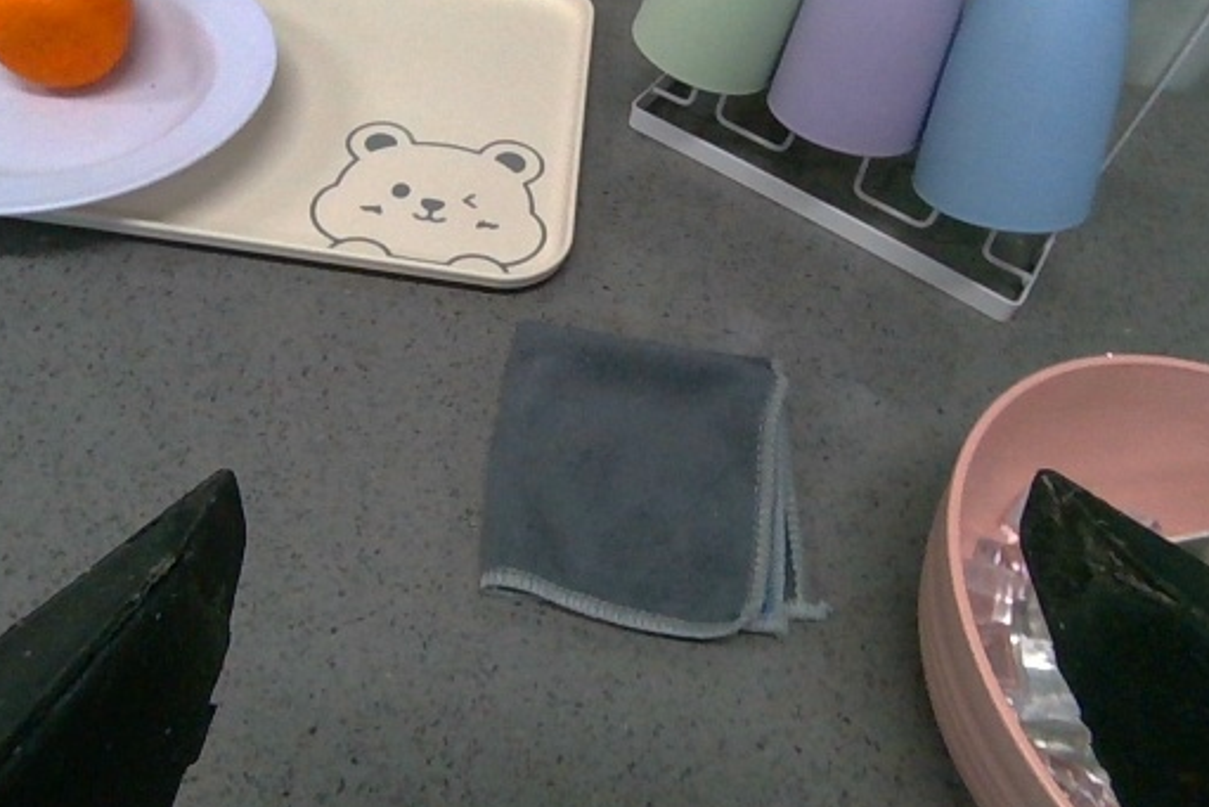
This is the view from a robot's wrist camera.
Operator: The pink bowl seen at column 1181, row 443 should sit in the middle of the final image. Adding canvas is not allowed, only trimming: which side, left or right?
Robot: left
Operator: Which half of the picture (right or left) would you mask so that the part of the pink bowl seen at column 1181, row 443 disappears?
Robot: right
